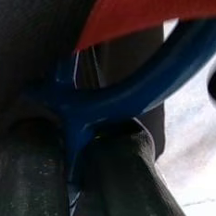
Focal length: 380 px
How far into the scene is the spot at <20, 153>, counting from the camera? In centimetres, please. about 7.5 cm
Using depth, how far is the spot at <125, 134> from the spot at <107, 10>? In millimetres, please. about 29 mm
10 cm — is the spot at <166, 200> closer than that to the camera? yes
